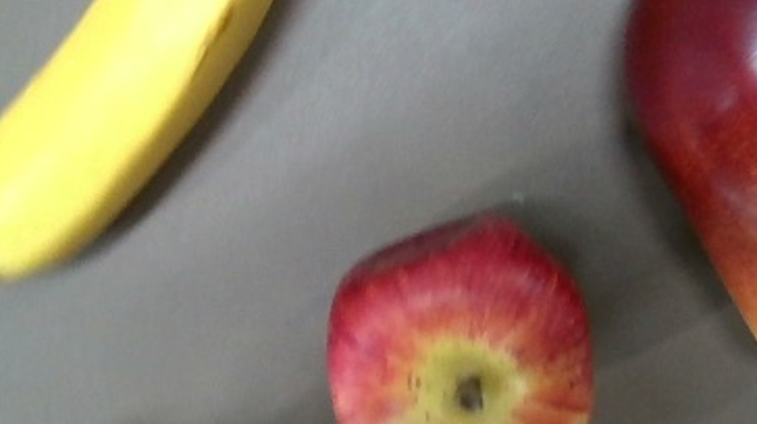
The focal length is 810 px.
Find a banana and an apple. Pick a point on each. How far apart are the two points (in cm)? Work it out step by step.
Banana: pixel (121, 90), depth ≈ 18.9 cm
Apple: pixel (460, 346), depth ≈ 18.0 cm
Offset in the image plane ≈ 9.9 cm
Depth offset = 18.9 - 18.0 = 0.9 cm
Total distance = √(offset in the image plane² + depth offset²) = √(9.9² + 0.9²) = 9.9 cm
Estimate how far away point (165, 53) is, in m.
0.188
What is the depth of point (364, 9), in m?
0.221
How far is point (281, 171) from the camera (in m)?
0.229
